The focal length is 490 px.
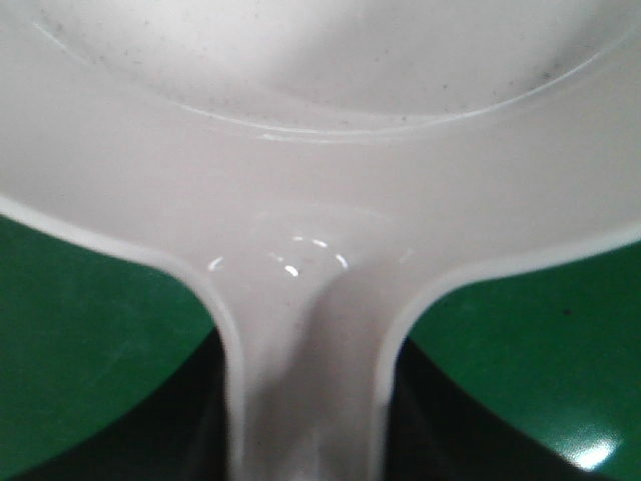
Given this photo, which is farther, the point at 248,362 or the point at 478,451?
the point at 248,362

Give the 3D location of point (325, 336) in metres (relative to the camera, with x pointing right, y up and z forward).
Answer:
(0.004, -0.024, 0.103)

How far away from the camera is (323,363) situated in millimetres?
100

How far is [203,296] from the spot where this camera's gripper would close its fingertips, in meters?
0.028

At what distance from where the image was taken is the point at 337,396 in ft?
0.317

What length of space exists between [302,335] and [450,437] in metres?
0.038

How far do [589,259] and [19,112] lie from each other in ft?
0.570

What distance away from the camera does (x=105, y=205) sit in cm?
11.5

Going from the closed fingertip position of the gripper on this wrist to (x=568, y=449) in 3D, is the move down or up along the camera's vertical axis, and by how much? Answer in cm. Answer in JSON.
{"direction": "down", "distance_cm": 7.1}

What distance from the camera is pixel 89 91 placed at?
0.126 meters

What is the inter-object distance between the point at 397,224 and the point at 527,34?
5.7cm

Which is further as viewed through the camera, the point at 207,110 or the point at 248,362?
the point at 207,110

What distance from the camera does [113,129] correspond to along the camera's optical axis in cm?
12.2

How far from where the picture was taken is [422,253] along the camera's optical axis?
0.118 m

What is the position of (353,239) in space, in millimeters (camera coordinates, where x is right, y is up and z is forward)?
(11, -5, 118)

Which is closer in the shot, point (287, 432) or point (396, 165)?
point (287, 432)

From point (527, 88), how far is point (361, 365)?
0.272 ft

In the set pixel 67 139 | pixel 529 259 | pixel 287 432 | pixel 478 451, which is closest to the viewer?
pixel 478 451

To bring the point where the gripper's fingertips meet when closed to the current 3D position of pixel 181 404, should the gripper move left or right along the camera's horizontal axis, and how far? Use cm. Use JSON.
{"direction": "left", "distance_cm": 2.0}

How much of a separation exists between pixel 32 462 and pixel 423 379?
20.7 centimetres

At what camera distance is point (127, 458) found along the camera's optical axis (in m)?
0.065

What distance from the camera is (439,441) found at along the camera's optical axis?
7.1cm

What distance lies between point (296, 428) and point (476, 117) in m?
0.089

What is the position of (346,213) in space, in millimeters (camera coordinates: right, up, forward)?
(10, 1, 121)

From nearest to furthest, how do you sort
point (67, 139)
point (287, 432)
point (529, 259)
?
point (287, 432)
point (67, 139)
point (529, 259)

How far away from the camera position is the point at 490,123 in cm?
12.9

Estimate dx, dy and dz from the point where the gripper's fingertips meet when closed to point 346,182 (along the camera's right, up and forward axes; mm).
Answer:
(10, 39, 5)
